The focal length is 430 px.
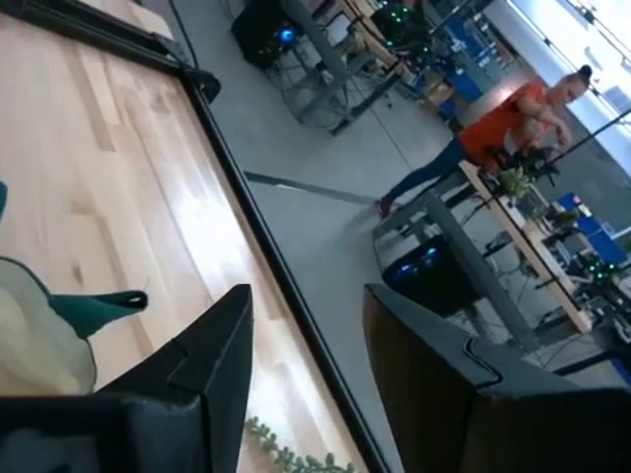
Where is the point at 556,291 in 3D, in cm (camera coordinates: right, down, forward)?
(138.2, 31.5, 258.6)

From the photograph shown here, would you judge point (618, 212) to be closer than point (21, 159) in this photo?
No

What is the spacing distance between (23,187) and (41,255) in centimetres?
7.6

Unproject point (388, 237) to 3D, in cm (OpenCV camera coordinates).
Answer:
(55.6, 0.5, 339.3)

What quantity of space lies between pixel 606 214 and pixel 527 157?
1475 mm

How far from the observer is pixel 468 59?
4693mm

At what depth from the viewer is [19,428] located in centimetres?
3.2

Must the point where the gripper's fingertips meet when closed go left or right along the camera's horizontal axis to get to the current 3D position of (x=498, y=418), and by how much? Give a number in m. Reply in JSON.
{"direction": "right", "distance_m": 0.023}

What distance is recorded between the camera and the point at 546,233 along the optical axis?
2.903 m

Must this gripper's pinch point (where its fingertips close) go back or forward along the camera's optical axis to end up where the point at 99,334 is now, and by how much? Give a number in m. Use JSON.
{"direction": "forward", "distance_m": 0.247}

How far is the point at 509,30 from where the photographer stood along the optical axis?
4.672 meters

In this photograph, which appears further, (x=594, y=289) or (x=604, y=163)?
(x=604, y=163)

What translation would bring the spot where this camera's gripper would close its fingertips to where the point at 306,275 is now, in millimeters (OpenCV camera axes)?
(-53, 188, 2181)

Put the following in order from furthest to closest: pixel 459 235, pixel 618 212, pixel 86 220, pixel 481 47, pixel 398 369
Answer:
pixel 481 47 > pixel 618 212 > pixel 459 235 > pixel 86 220 > pixel 398 369

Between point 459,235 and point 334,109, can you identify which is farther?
point 334,109

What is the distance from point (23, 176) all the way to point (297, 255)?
6.449ft

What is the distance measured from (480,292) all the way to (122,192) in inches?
99.85

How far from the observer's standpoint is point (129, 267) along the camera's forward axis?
42.1 centimetres

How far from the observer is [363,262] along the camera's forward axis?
2891 mm

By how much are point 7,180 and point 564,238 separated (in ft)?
11.762

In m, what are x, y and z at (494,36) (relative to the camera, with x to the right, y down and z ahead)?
(1.908, -2.148, 4.723)

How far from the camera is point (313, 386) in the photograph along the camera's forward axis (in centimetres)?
52.3

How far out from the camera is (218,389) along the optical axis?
0.065 m

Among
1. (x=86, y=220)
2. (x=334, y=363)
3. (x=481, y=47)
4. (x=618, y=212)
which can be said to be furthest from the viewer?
(x=481, y=47)

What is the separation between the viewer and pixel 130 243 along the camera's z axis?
439 mm

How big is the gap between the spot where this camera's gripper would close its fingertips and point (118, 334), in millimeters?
323

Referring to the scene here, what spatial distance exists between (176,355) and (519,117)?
3.335 meters
